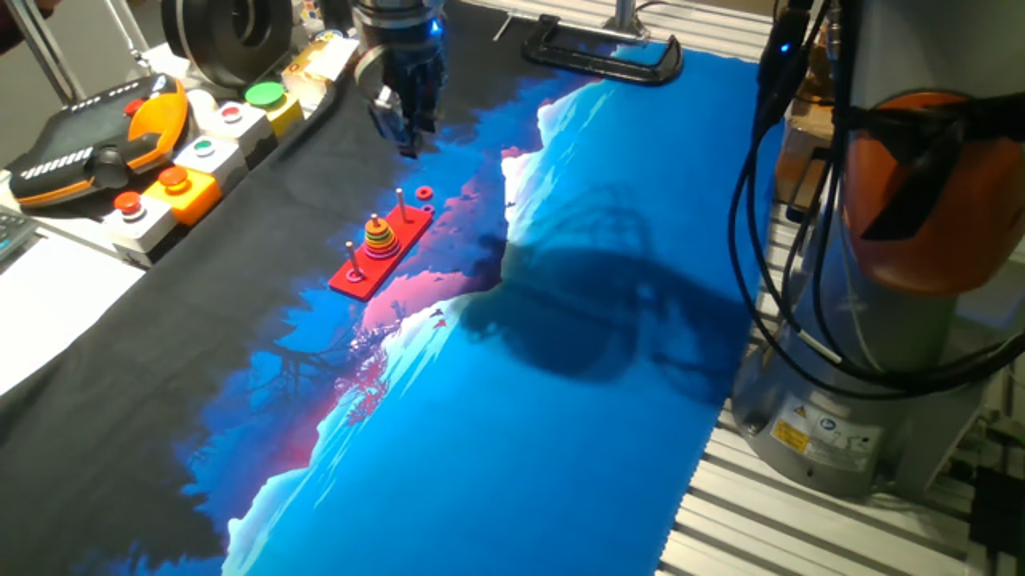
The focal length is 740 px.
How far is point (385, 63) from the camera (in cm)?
72.8
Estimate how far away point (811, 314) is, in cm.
69.0
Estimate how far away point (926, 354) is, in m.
0.652
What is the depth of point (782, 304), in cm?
73.2
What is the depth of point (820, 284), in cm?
69.1
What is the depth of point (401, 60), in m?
0.721
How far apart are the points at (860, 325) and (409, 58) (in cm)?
49.2
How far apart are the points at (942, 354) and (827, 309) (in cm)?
10.3
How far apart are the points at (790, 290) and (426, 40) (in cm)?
43.2
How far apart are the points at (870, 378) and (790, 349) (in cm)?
7.7
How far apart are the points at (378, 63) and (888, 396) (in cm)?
57.6
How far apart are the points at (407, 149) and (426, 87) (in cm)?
7.1
